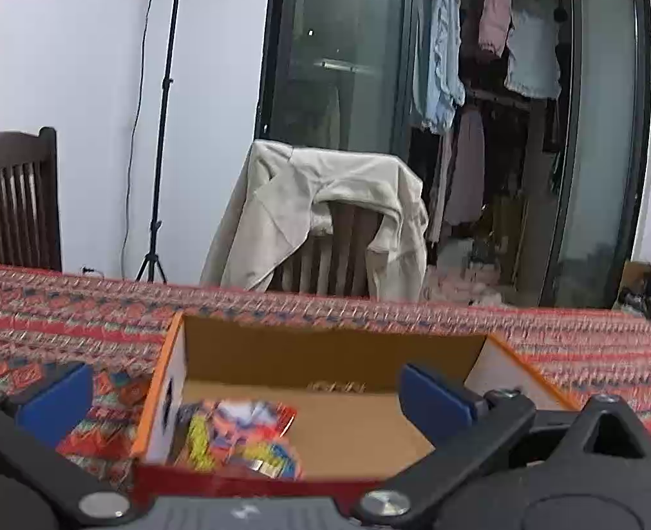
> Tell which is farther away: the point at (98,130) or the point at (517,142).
The point at (517,142)
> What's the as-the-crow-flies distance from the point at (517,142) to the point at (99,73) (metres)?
3.5 meters
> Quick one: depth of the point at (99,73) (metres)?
1.3 meters
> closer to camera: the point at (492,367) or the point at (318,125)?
The point at (492,367)
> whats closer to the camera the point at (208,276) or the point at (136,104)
The point at (208,276)
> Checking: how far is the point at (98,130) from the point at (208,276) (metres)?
0.6 meters
